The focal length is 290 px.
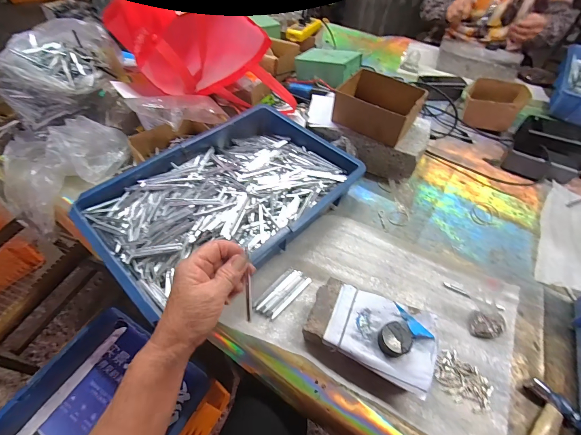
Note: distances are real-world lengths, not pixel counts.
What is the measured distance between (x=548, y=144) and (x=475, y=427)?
574 millimetres

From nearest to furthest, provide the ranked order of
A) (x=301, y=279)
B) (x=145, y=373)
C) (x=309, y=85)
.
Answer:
1. (x=145, y=373)
2. (x=301, y=279)
3. (x=309, y=85)

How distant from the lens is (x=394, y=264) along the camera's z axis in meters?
0.484

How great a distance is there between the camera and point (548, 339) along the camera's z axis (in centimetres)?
42.6

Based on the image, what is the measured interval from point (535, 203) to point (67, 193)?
0.933 metres

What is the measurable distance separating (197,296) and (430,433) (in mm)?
333

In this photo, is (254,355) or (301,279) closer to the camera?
(254,355)

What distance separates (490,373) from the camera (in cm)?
39.7

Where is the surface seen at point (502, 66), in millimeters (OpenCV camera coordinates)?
(622, -443, 851)

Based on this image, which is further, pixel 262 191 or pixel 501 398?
pixel 262 191

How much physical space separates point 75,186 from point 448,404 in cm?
72.8

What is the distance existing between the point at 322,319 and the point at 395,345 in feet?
0.312

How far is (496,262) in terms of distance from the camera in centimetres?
50.9

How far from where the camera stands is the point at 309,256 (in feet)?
1.612

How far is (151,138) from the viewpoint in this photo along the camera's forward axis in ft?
1.970

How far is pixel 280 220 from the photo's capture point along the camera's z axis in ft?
1.633

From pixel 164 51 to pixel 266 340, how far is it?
51.7 centimetres

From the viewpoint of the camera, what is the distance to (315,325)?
1.277ft

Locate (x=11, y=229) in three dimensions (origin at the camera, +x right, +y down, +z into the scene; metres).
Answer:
(-0.726, 0.030, 0.753)

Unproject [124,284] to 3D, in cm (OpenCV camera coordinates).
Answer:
(-21.8, 8.7, 38.0)

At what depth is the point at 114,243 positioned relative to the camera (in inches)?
17.20

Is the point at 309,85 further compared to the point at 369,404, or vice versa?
the point at 309,85

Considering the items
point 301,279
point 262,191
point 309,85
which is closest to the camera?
point 301,279
